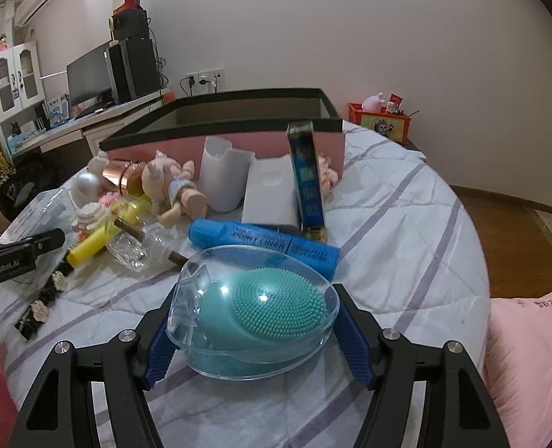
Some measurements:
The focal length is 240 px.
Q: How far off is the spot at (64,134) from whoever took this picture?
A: It's 92.3 cm away.
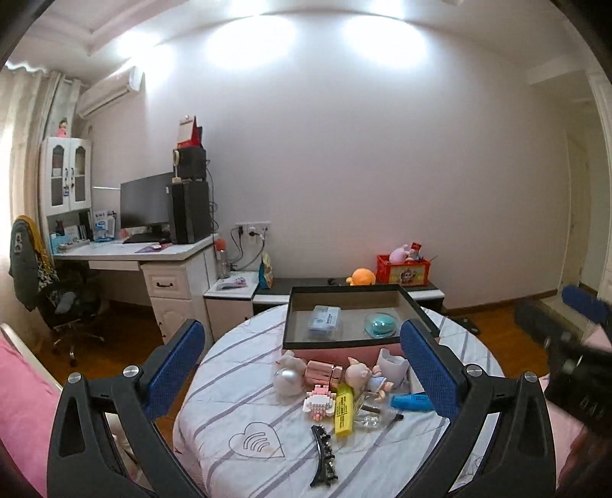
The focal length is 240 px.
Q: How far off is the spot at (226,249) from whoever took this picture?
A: It's 160.9 cm away.
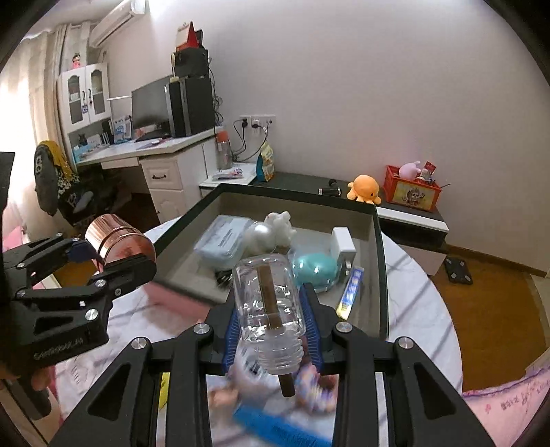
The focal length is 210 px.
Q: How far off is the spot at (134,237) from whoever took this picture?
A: It's 12.2 cm away.
